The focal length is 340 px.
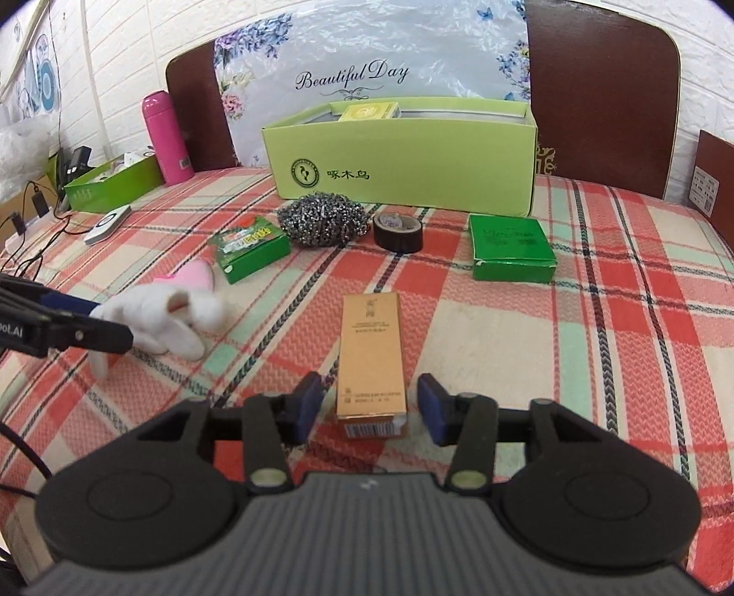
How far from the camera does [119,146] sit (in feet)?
2.230

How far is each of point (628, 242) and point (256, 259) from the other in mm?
329

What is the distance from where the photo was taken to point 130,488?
0.144 ft

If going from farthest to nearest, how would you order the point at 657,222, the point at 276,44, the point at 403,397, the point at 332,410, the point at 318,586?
the point at 276,44, the point at 657,222, the point at 332,410, the point at 403,397, the point at 318,586

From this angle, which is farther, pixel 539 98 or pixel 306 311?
pixel 539 98

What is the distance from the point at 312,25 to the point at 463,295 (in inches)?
16.86

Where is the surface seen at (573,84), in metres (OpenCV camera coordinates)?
(0.247, -0.259, 0.295)

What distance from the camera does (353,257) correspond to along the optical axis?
10.52 inches

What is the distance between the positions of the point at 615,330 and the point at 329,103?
449 mm

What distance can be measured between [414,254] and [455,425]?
186 mm

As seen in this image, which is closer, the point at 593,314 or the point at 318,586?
the point at 318,586

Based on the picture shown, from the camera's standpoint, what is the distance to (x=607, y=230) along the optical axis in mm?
259

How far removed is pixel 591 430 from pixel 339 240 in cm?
24.6

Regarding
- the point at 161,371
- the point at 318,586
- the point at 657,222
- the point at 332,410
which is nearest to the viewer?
the point at 318,586

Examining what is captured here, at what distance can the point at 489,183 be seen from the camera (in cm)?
27.5

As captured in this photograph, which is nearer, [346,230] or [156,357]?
[156,357]

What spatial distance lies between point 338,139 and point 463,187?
0.415 feet

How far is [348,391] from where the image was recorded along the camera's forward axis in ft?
0.435

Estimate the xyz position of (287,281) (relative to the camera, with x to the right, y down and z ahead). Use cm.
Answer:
(-6.1, -1.3, 25.3)

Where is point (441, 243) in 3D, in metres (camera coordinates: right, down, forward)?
(0.060, -0.045, 0.273)

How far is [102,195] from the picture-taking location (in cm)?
48.3

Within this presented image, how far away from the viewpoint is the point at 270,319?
0.222 metres

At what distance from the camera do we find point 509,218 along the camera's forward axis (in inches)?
10.10
